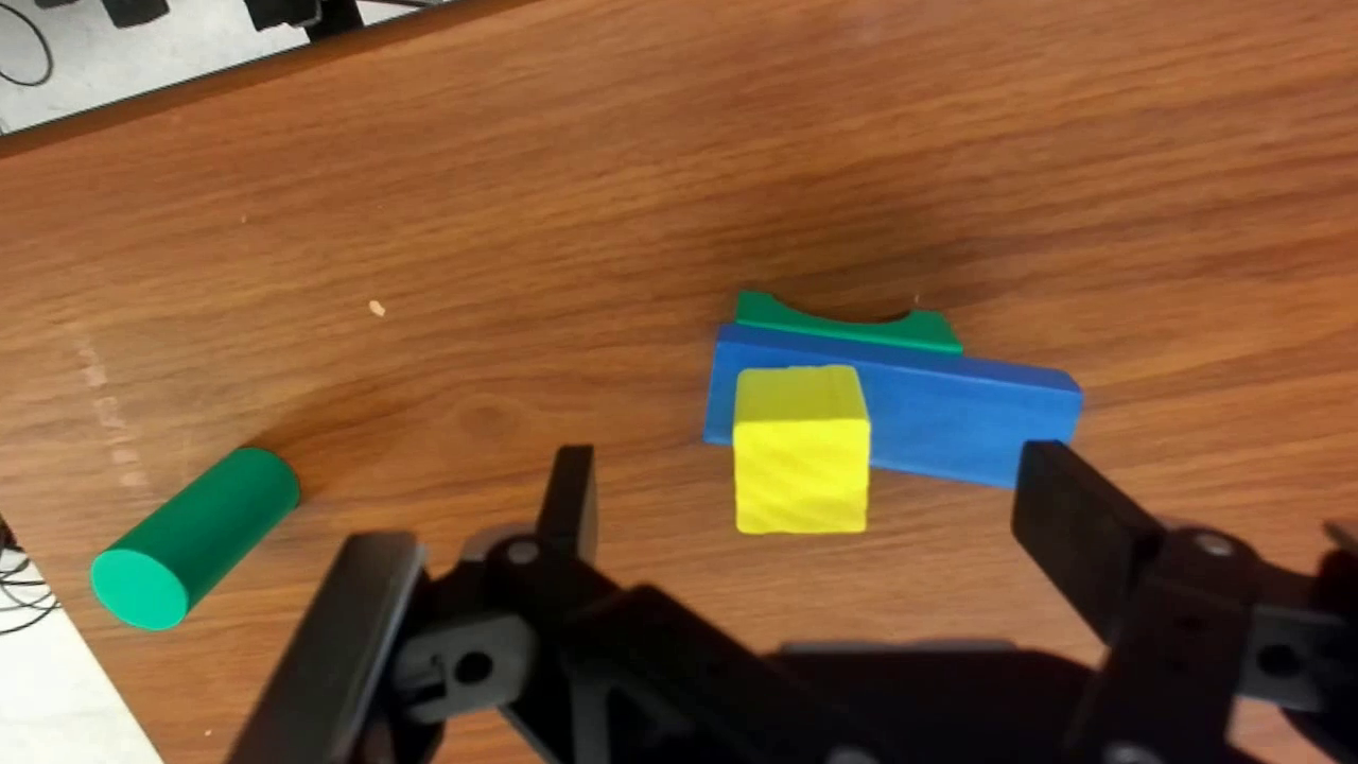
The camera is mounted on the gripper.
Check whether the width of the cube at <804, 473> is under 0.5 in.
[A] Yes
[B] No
B
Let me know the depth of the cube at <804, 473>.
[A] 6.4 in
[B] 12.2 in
A
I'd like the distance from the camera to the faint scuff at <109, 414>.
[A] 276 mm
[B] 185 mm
A
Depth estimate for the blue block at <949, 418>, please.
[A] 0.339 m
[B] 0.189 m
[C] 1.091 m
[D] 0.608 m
B
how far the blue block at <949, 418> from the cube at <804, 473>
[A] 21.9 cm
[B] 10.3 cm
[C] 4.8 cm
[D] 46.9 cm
C
